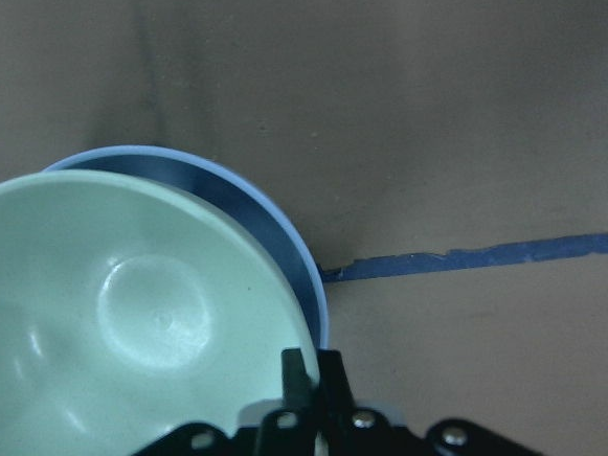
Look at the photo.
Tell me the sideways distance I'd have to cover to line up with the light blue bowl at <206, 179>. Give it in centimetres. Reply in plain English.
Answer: Roughly 4.2 cm left.
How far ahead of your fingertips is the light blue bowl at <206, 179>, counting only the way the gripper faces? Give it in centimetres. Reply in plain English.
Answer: 5.6 cm ahead.
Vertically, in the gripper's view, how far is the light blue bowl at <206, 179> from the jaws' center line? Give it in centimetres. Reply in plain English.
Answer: The light blue bowl at <206, 179> is 6.5 cm up.
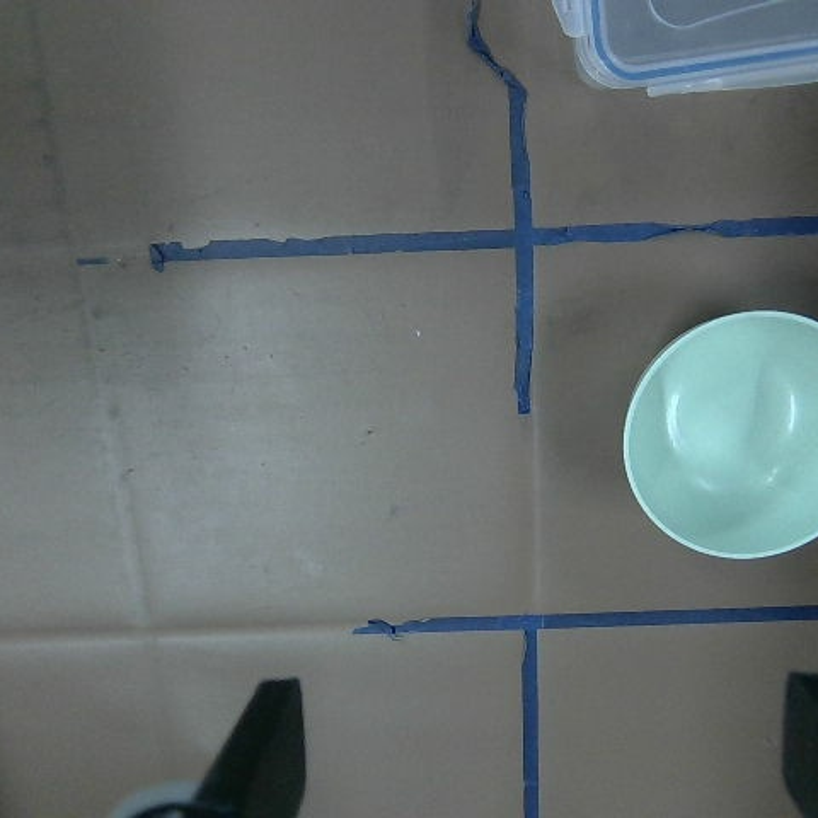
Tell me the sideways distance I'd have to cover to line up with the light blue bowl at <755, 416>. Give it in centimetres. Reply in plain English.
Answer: Roughly 14.7 cm right.
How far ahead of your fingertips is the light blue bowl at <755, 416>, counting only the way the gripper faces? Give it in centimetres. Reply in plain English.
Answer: 30.2 cm ahead.
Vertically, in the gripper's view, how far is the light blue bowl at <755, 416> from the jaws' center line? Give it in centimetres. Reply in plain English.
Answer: The light blue bowl at <755, 416> is 2.6 cm up.
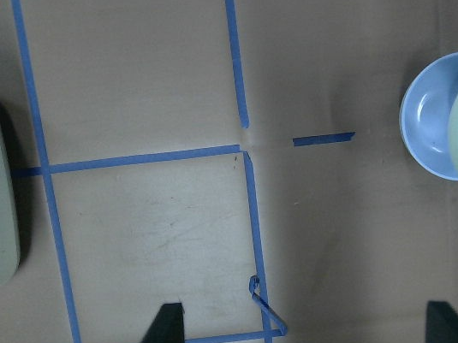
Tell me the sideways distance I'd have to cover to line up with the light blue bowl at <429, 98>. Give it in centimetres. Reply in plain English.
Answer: Roughly 16.4 cm right.
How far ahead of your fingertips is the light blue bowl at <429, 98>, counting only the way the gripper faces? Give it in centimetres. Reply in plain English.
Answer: 30.7 cm ahead.
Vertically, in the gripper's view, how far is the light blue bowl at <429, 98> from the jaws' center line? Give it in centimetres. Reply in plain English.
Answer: The light blue bowl at <429, 98> is 10.1 cm up.
